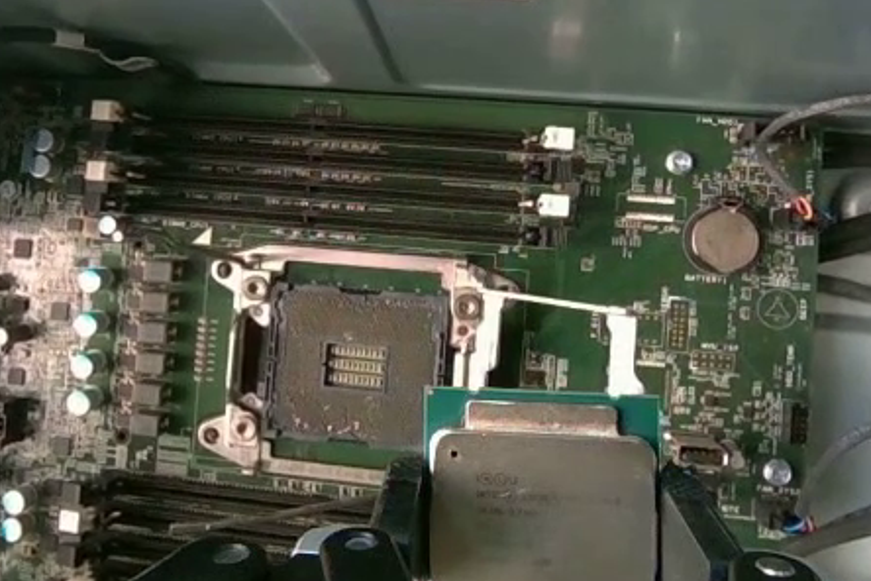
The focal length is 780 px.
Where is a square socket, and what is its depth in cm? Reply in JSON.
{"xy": [346, 369], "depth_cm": 25.4}
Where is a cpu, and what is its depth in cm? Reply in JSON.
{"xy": [544, 538], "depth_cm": 14.6}
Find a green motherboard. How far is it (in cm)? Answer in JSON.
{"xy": [677, 340], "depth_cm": 24.4}
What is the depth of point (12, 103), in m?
0.27
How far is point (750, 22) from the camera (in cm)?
15.9
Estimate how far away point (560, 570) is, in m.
0.14
